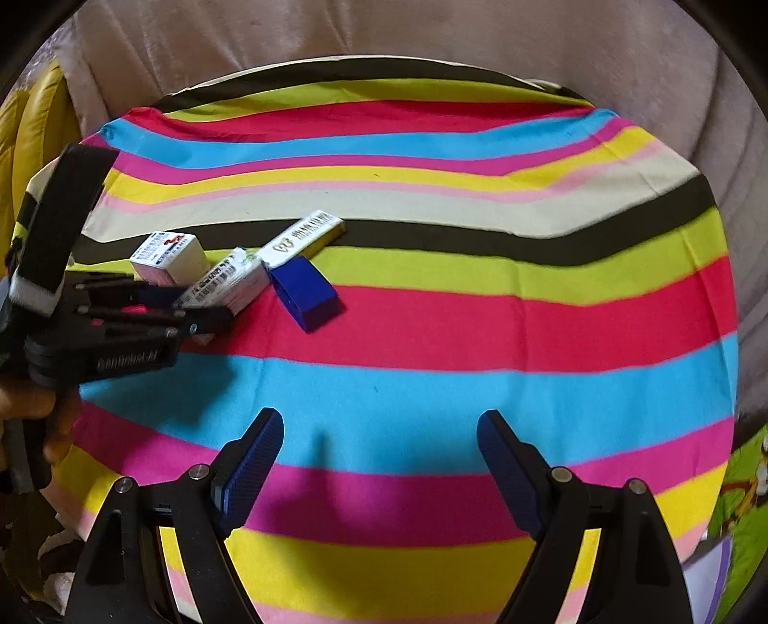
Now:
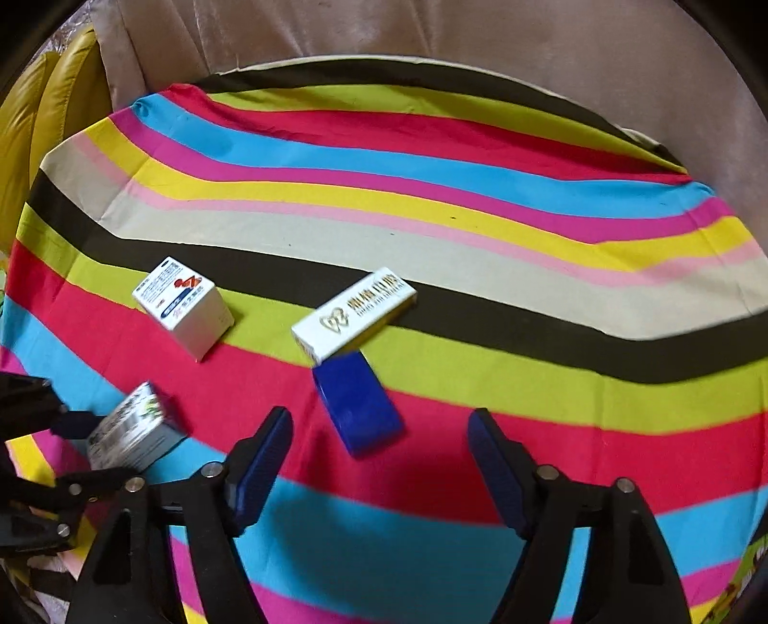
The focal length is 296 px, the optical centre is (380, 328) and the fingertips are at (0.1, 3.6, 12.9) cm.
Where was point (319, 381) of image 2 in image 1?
[275, 277]
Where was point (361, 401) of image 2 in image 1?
[305, 283]
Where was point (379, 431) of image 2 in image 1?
[320, 299]
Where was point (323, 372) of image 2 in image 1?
[277, 272]
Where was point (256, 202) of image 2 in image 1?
[217, 192]
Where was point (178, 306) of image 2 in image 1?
[169, 254]
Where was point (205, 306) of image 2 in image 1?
[189, 251]
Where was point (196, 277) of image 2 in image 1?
[180, 235]
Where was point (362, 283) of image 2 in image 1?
[301, 221]
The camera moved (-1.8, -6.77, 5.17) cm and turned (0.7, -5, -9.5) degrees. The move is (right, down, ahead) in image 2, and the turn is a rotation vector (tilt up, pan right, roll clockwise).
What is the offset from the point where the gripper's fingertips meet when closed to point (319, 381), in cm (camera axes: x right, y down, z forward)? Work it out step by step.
Same point in image 1: (275, 277)
Lens distortion: small
Corrected for the turn = (275, 277) rotated by (-0.7, 5, 9.5) degrees = (313, 268)
Shift in y = 268 − 381 = -113 px
Pixels from centre = 268 − 328 = -60 px
Depth = (focal length × move down − pixels from centre × move ahead) / shift = (296 × (-6.77) − (-60) × 5.17) / (-113) = (-2003.92 − (-310.2)) / (-113) = -1693.72 / (-113) = 15.0 cm
Right of the camera ≈ -3.2 cm
Down from the camera ≈ 2.8 cm
Offset = (right, down, depth) − fingertips = (-3.2, 2.8, 15.0) − (0.1, 3.6, 12.9) = (-3.3, -0.8, 2.1) cm
Between the fingers? no
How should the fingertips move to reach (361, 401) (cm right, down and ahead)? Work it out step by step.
Same point in image 1: (305, 283)
Lens distortion: small
Corrected for the turn = (305, 283) rotated by (-0.7, 5, 9.5) degrees = (340, 278)
Shift in y = 278 − 401 = -123 px
Pixels from centre = 278 − 328 = -50 px
Depth = (focal length × move down − pixels from centre × move ahead) / shift = (296 × (-6.77) − (-50) × 5.17) / (-123) = (-2003.92 − (-258.5)) / (-123) = -1745.42 / (-123) = 14.2 cm
Right of the camera = (x − centre x) × depth / focal length = (361 − 380) × 14.2 / 296 = -0.9 cm
Down from the camera = (y − centre y) × depth / focal length = (401 − 328) × 14.2 / 296 = 3.5 cm
Offset = (right, down, depth) − fingertips = (-0.9, 3.5, 14.2) − (0.1, 3.6, 12.9) = (-1.0, -0.1, 1.3) cm
Between the fingers? maybe
